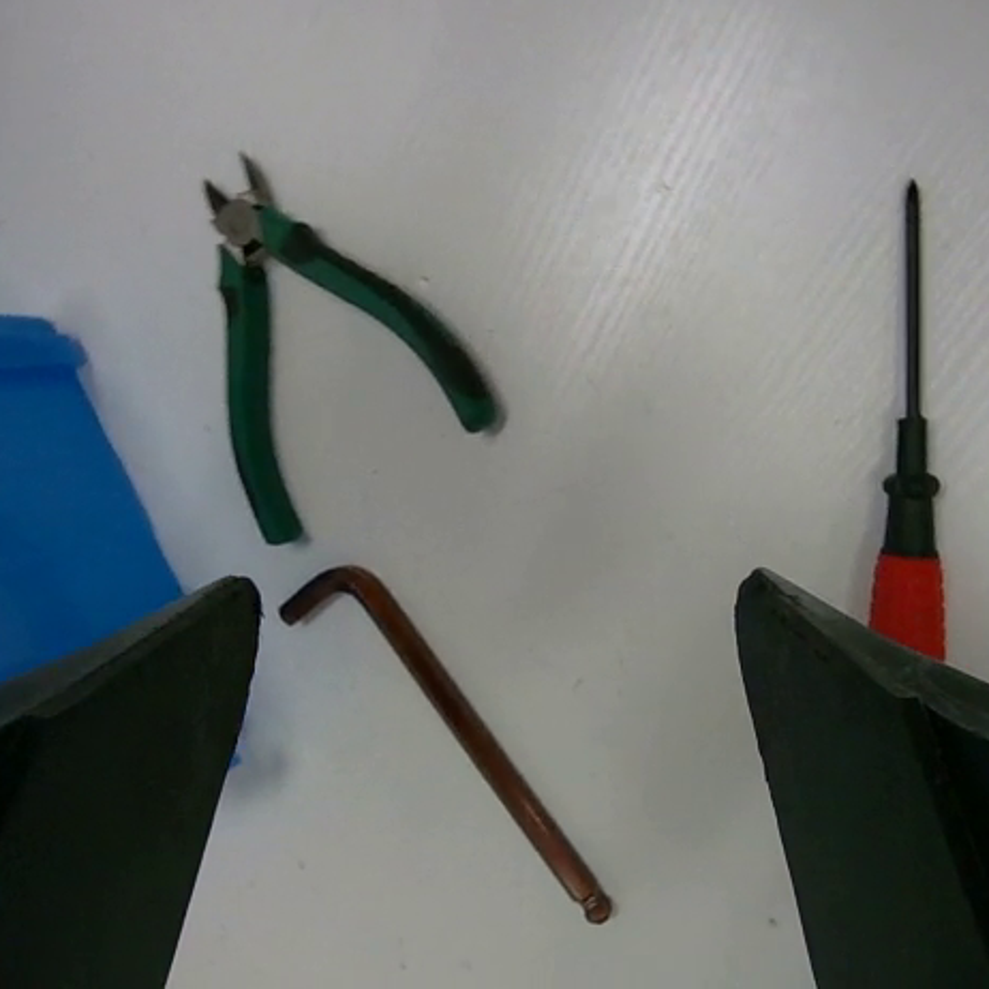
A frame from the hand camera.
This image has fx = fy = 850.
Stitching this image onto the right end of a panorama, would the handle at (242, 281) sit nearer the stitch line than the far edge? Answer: Yes
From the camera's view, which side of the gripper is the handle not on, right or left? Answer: Right
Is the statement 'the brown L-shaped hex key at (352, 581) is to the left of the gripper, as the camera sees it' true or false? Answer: True
